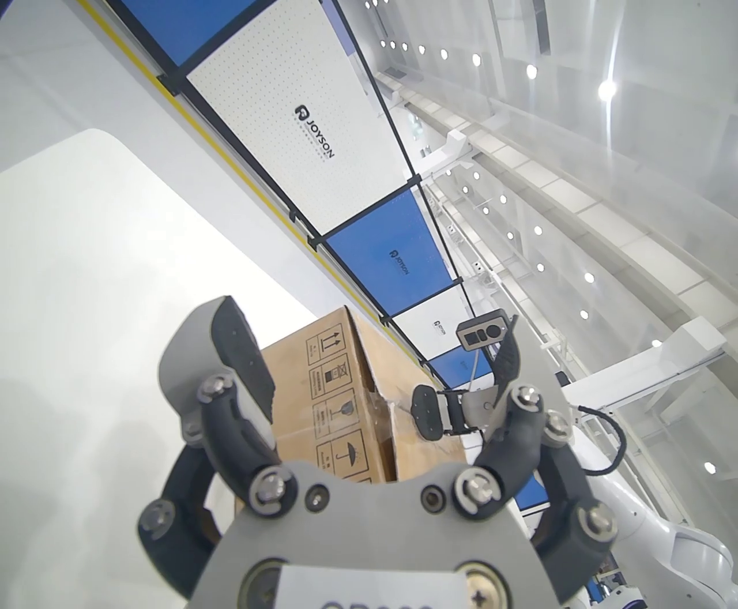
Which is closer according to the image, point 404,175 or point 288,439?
point 288,439

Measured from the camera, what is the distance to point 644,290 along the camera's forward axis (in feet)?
15.435

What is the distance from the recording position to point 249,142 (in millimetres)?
1999

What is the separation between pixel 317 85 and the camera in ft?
6.008

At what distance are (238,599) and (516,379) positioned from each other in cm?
8.5

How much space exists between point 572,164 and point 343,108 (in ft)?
17.679

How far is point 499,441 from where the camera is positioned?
0.070m

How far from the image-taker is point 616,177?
454.1 cm

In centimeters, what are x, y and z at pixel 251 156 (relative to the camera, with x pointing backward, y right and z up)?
(-206.3, -96.7, 113.3)

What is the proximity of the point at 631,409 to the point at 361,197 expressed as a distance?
23.086 ft

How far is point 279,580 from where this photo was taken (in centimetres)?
4.6

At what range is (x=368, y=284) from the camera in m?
3.158

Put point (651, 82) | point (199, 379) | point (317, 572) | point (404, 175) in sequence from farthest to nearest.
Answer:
point (651, 82) → point (404, 175) → point (199, 379) → point (317, 572)

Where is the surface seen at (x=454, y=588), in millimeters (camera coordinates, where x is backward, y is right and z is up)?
(-43, 13, -47)

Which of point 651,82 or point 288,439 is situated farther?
point 651,82

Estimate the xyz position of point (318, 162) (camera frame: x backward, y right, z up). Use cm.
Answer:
(-218.7, -47.1, 114.2)

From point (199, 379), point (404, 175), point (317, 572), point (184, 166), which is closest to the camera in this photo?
point (317, 572)

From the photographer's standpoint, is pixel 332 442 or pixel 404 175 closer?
pixel 332 442

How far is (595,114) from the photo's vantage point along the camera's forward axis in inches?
168.66

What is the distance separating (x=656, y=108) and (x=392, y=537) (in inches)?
231.56

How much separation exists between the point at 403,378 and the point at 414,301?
10.326ft

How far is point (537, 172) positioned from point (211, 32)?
20.844 feet

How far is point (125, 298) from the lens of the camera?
0.258 meters
